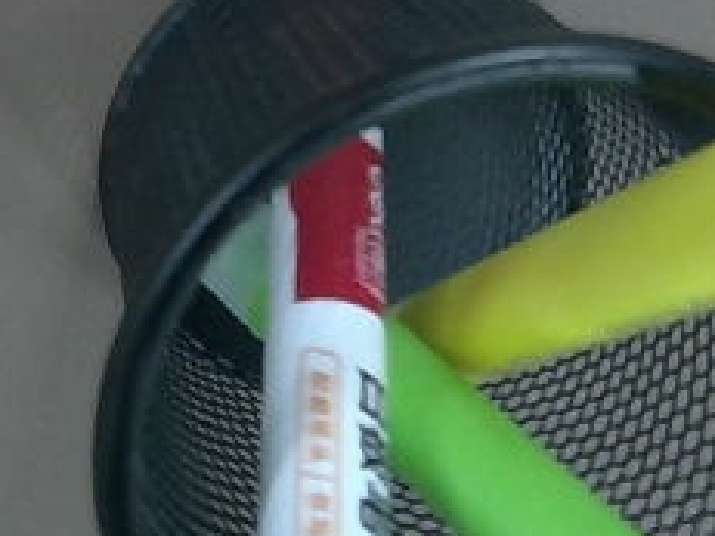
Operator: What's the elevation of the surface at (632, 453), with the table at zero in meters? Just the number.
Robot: 0.054
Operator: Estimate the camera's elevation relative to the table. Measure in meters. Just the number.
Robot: 0.225
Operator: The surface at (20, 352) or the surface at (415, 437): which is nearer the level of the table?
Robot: surface at (20, 352)
